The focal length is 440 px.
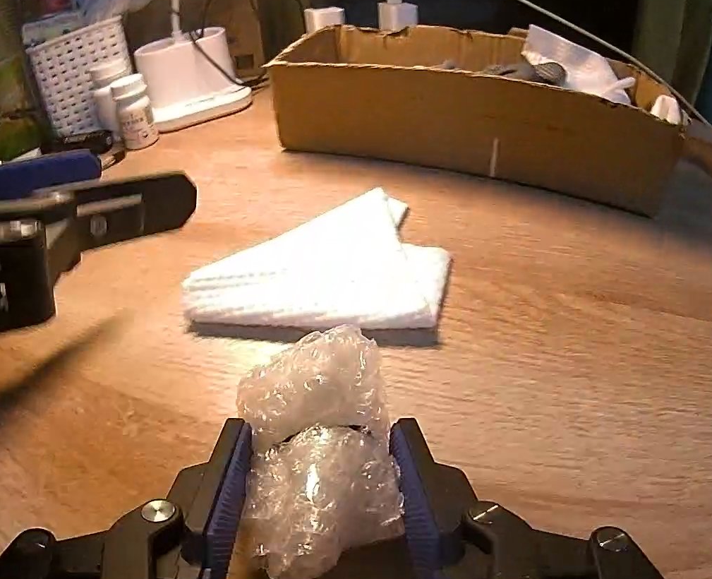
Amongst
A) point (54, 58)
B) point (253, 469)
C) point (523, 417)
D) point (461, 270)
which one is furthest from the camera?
point (54, 58)

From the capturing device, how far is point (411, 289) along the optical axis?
0.173 meters

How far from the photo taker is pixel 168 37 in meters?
0.394

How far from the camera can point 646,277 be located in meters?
0.190

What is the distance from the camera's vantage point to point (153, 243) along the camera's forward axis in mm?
227

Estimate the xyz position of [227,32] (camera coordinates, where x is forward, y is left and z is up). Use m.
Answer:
(0.411, 0.136, 0.291)

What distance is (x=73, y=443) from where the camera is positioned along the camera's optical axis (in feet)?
0.447

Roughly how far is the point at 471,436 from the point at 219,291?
117mm

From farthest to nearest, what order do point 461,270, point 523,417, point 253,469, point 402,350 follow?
point 461,270 → point 402,350 → point 523,417 → point 253,469

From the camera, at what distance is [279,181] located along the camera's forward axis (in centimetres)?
26.5

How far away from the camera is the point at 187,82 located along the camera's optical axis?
36.3 cm

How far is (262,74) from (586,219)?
39.1 centimetres

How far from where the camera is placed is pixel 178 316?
0.185 metres

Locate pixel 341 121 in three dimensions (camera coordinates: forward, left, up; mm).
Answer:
(264, 8, 107)

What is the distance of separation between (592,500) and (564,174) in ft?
0.608

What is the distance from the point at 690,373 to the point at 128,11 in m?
0.528

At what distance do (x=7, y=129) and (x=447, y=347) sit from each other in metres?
0.450

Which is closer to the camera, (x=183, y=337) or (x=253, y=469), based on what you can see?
(x=253, y=469)

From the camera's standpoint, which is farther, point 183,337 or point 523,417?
point 183,337

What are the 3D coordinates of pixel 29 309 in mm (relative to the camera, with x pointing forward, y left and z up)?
(66, 62, -3)

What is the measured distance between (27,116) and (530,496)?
0.497 m

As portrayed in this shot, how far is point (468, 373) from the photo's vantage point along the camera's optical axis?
15.7 cm

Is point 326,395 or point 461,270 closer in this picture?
point 326,395
